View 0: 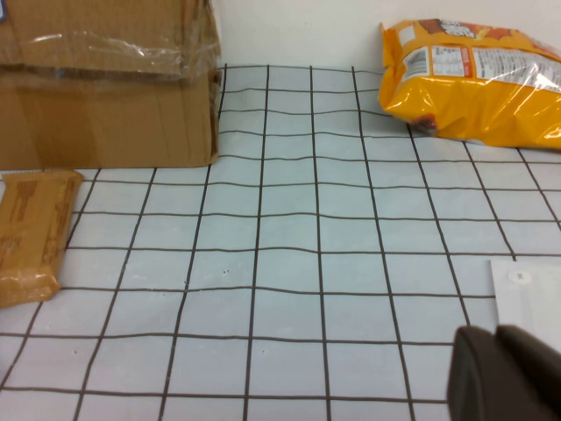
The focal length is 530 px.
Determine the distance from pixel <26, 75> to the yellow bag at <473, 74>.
14.4in
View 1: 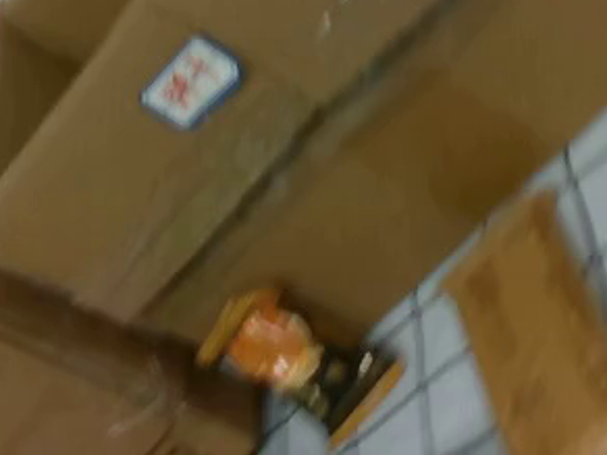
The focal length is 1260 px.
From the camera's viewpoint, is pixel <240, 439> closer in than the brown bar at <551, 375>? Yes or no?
no
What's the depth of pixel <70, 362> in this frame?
21.4in
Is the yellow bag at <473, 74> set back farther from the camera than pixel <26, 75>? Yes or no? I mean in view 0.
yes
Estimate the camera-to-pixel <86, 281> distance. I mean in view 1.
20.7in
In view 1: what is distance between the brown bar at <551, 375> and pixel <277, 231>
5.2in
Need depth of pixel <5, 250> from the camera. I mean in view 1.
20.0in
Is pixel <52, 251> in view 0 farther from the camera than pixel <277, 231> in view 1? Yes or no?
no
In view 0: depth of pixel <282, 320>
14.2in
